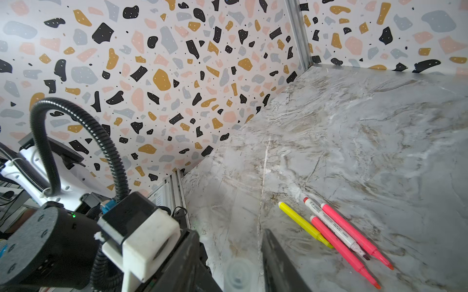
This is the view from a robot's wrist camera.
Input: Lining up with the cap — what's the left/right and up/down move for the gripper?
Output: Right: 0.6 inches / down: 11.8 inches
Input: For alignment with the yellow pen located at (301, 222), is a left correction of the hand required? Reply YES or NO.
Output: NO
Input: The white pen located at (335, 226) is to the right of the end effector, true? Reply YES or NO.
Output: YES
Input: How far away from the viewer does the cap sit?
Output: 13.6 inches
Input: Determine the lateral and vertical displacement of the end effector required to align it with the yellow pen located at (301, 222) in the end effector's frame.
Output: Right: 5.8 inches / down: 7.7 inches
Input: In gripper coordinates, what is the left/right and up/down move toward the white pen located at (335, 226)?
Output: Right: 7.6 inches / down: 6.8 inches
